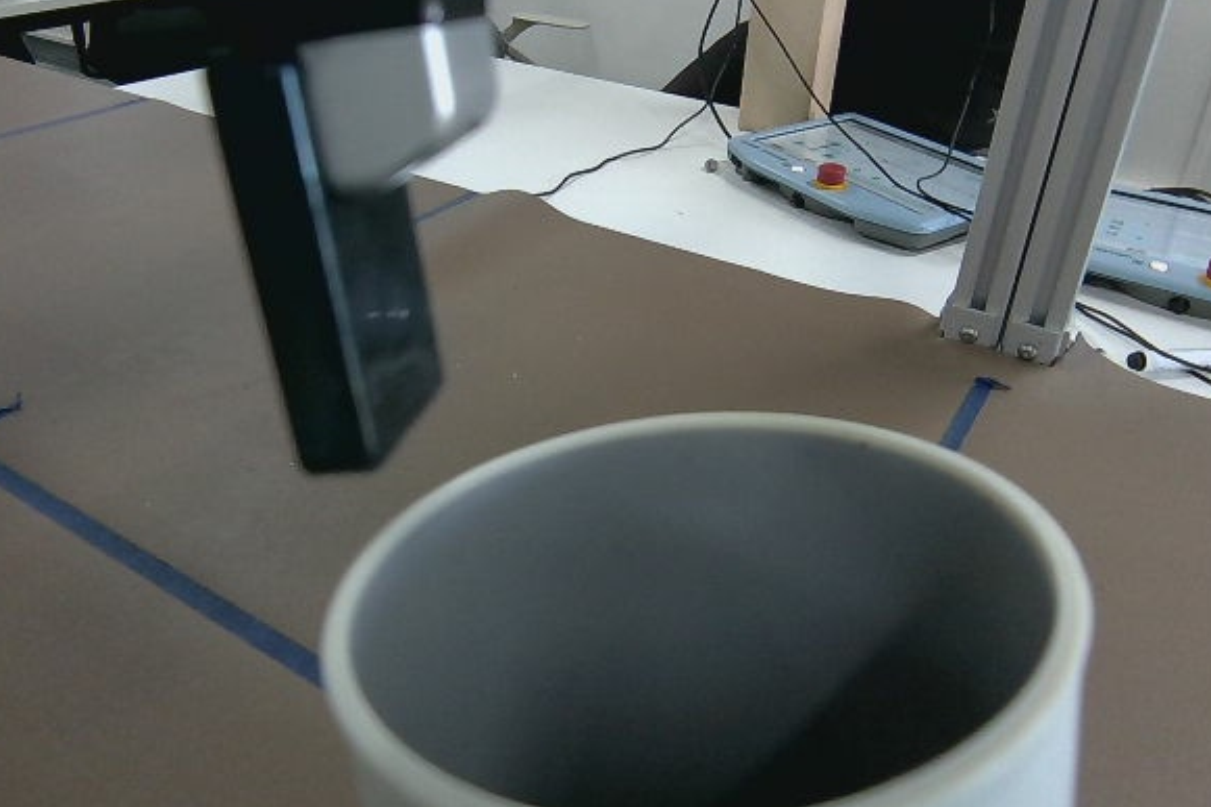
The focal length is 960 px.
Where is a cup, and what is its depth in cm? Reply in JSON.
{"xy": [728, 626], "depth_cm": 14.6}
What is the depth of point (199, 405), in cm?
48.8
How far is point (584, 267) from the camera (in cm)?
64.4
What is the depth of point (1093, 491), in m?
0.457
